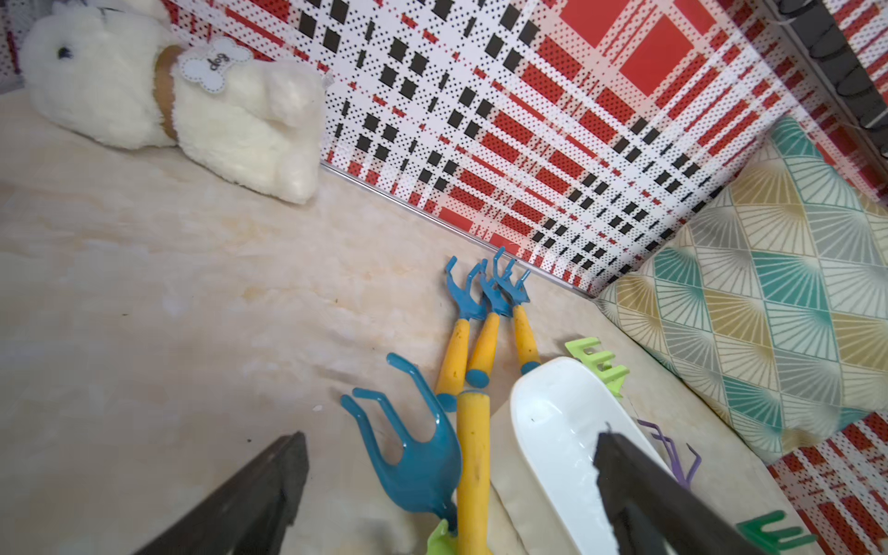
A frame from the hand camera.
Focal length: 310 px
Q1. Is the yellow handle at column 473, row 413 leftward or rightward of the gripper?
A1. Right

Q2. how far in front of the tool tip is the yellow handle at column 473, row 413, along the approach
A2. About 98 millimeters

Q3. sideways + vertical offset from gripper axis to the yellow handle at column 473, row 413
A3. Right: 18 millimeters, down: 99 millimeters

